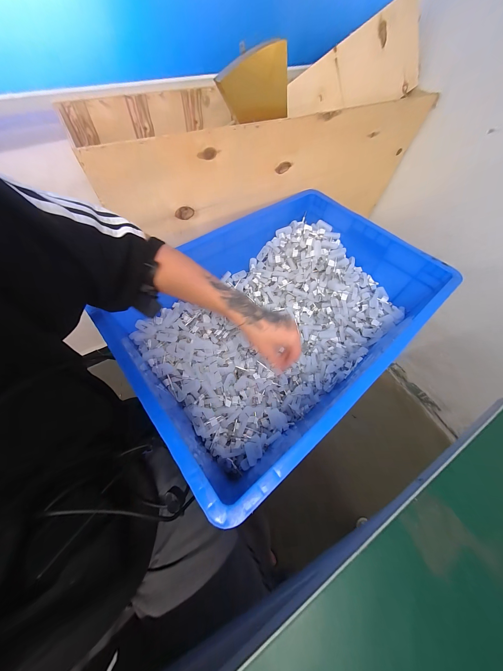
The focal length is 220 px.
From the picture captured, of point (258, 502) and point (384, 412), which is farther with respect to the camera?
point (384, 412)

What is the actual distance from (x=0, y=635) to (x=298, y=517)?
84.9cm

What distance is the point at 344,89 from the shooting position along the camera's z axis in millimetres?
541

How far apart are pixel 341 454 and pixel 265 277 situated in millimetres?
899

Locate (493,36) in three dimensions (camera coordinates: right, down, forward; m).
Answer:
(0.592, -0.731, 0.530)

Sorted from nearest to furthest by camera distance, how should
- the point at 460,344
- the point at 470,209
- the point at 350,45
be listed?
1. the point at 350,45
2. the point at 470,209
3. the point at 460,344

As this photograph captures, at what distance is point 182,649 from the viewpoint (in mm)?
239

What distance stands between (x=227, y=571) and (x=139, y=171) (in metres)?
0.628

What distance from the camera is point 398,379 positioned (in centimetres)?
104.1

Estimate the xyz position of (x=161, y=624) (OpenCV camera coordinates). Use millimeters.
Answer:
(-115, 367, 275)

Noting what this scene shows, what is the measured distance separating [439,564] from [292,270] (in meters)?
0.564

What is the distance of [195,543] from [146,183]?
1.880ft

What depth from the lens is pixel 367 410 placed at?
1.090 metres

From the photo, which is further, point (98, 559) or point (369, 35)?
point (369, 35)

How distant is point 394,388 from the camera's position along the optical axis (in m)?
1.051

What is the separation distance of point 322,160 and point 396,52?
1.019ft

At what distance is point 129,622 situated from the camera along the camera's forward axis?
0.290 m

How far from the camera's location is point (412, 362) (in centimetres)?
95.8

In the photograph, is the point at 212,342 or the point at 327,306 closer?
the point at 212,342

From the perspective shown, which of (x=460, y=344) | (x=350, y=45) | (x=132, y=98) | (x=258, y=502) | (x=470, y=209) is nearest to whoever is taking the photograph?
(x=258, y=502)

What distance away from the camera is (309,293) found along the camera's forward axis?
0.593 m

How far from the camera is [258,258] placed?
0.601 metres

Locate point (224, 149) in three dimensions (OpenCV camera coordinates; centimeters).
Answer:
(-4.9, -33.4, 39.0)
